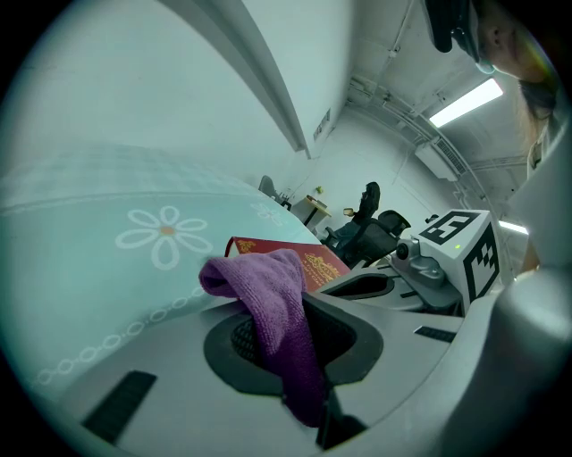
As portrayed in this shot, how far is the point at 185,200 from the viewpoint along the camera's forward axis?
27.7cm

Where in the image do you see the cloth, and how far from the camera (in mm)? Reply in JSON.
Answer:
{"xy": [268, 290], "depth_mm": 73}

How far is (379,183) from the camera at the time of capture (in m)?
2.393

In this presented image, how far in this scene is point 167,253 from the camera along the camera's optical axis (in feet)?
0.493

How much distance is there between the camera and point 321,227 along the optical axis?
2874mm

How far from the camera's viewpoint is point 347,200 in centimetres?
263.3

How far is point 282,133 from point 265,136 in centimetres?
33.9

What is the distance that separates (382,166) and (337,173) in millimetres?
994

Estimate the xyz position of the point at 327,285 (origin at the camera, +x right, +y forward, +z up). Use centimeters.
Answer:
(4.8, 14.4, -6.7)

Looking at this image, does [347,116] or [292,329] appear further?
[347,116]

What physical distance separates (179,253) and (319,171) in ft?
9.422

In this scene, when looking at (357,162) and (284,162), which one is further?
(357,162)

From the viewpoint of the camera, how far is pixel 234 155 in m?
0.971

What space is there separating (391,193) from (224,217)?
321.4 centimetres

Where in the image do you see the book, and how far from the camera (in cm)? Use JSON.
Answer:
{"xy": [317, 261], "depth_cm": 27.2}

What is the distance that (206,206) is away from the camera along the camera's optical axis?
0.308 m

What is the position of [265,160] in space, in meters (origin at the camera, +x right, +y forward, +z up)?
(-0.228, 1.442, 0.768)

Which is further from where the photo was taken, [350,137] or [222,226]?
[350,137]

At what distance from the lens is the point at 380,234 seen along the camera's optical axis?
997mm
